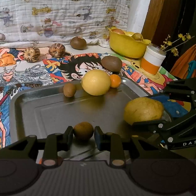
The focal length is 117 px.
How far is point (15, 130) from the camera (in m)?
0.142
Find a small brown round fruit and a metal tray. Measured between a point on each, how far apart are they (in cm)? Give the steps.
Small brown round fruit: pixel (83, 130), depth ≈ 14.8 cm
Metal tray: pixel (27, 111), depth ≈ 18.9 cm
Difference across the image ≈ 10.1 cm
Depth difference = 18.9 - 14.8 = 4.1 cm
Distance = √(difference across the image² + depth difference²) = √(10.1² + 4.1²) = 10.9 cm
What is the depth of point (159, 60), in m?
0.346
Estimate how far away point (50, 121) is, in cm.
18.3
